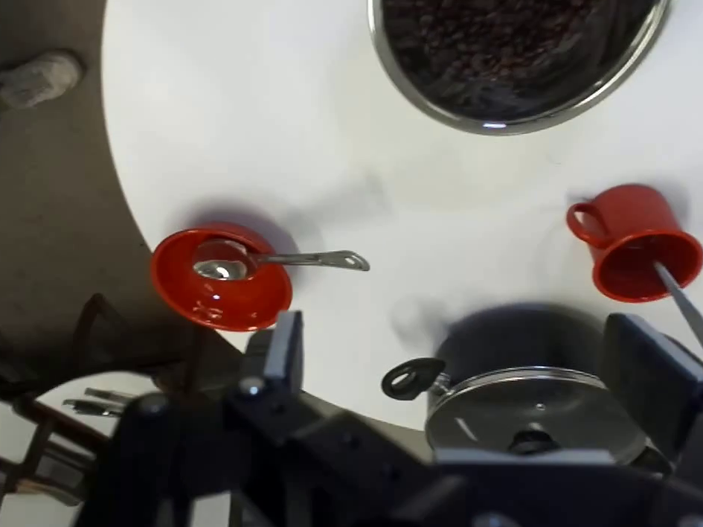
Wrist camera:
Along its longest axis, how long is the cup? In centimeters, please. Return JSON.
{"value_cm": 11.6}
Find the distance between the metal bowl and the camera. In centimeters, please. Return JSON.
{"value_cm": 43.9}
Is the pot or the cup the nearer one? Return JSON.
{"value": "cup"}
